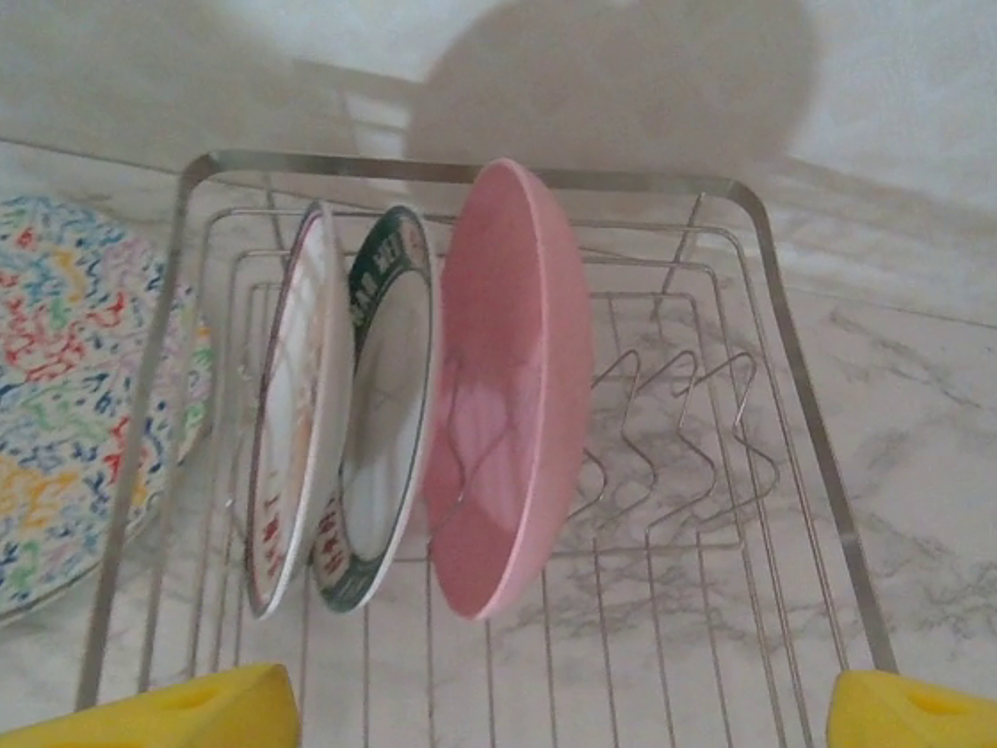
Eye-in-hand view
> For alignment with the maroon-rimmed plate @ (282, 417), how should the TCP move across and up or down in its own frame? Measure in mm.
left: 150 and down: 75
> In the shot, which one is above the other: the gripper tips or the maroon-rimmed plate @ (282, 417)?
the maroon-rimmed plate @ (282, 417)
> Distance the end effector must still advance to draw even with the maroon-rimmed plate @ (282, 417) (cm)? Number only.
26.9
